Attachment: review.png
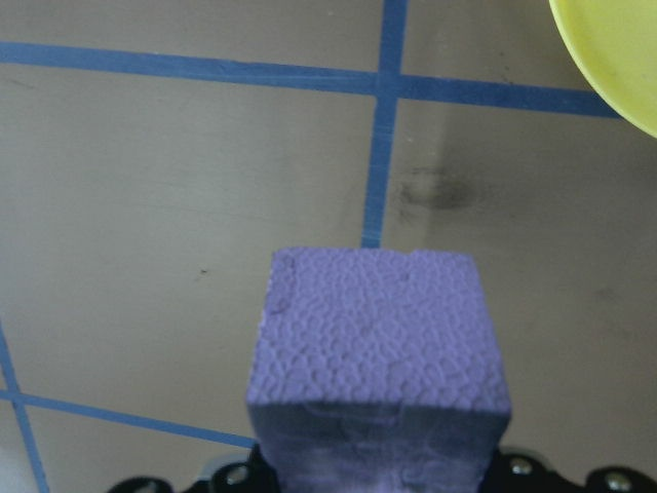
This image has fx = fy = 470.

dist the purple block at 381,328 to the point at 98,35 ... 20.1 centimetres.
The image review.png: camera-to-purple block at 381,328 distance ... 11.7 centimetres.
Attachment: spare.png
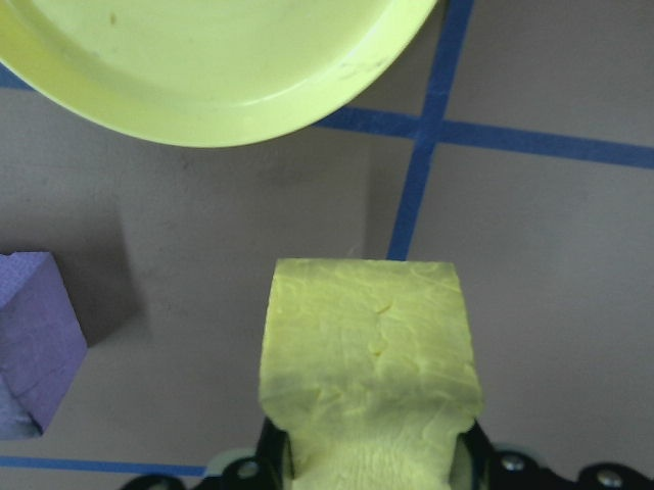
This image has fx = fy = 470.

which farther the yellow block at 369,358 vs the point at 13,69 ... The point at 13,69.
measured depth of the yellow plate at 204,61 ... 18.3 centimetres.
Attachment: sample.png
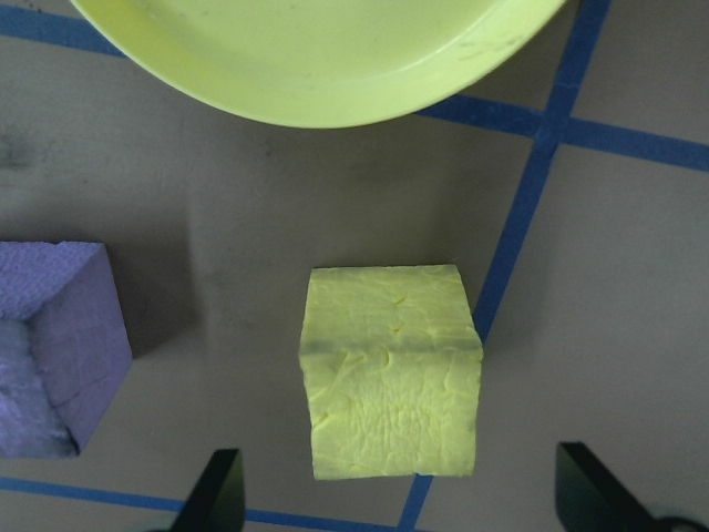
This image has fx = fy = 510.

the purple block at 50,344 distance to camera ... 17.5 centimetres.
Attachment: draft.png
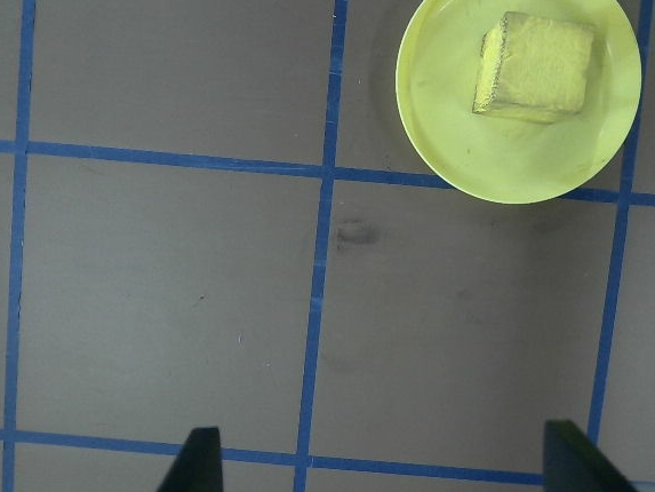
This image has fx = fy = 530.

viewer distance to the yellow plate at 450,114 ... 40.9 centimetres.
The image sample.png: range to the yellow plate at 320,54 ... 17.6 centimetres.
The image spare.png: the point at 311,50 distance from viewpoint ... 18.1 centimetres.
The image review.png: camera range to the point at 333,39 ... 20.6 centimetres.
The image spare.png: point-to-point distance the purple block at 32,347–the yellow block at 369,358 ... 16.1 centimetres.
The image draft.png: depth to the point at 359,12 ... 40.6 centimetres.
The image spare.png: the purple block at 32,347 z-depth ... 20.5 centimetres.
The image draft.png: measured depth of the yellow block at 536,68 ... 34.7 centimetres.
